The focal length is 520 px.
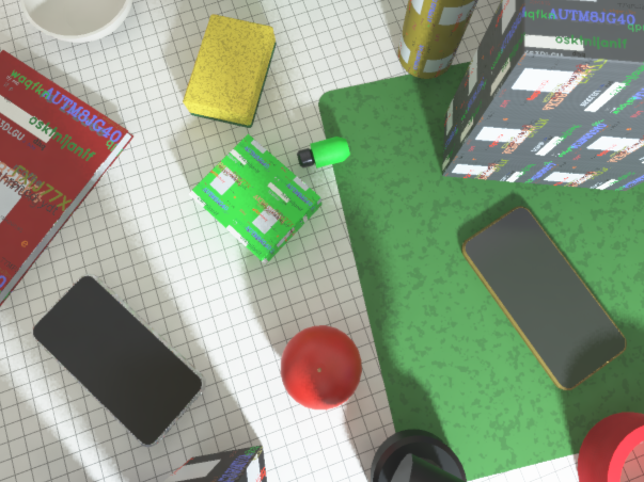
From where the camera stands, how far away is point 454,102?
43.4cm

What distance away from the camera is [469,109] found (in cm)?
37.4

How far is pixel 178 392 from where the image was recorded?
0.435m

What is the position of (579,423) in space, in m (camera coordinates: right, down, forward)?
(0.213, 0.151, 0.428)

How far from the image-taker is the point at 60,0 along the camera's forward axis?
1.652 feet

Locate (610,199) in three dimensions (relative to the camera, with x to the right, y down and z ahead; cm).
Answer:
(26.1, -3.7, 45.9)

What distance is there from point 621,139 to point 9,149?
1.643ft

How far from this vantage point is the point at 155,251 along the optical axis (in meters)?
0.464

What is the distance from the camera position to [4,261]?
1.485 ft

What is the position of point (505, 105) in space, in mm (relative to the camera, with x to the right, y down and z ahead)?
(115, -85, 315)

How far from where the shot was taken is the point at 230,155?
0.448 meters

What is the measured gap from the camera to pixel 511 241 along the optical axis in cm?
44.7

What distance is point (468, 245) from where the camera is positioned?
0.448 m
